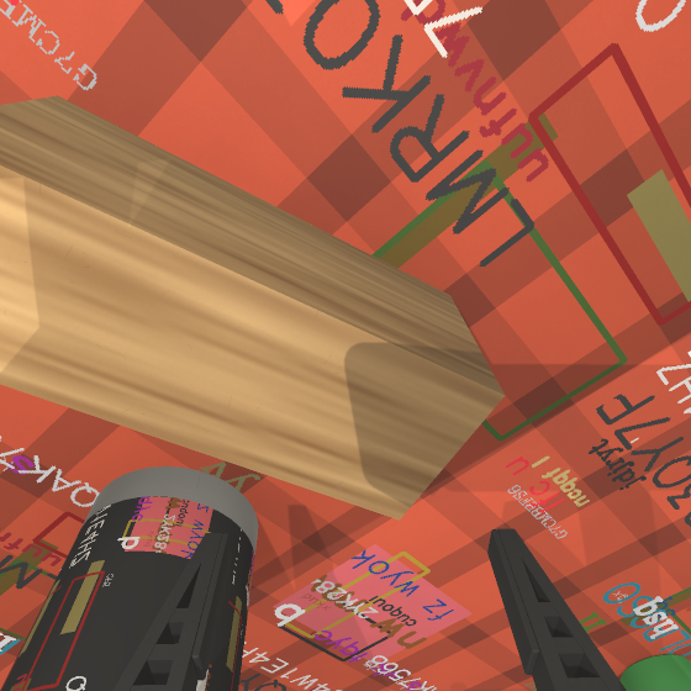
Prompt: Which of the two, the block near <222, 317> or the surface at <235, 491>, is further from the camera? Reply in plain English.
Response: Looking at the block near <222, 317> and the surface at <235, 491>, the one further back is the surface at <235, 491>.

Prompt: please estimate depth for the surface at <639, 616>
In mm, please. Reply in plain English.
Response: The depth of the surface at <639, 616> is 259 millimeters.

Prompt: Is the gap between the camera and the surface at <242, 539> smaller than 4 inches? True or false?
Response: False.

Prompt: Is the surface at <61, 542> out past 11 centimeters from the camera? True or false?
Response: True.

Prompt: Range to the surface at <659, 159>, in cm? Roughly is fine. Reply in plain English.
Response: The distance from the camera to the surface at <659, 159> is 14 centimeters.

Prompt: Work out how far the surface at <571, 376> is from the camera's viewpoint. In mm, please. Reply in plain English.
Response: From where the picture was taken, the surface at <571, 376> is about 177 millimeters away.

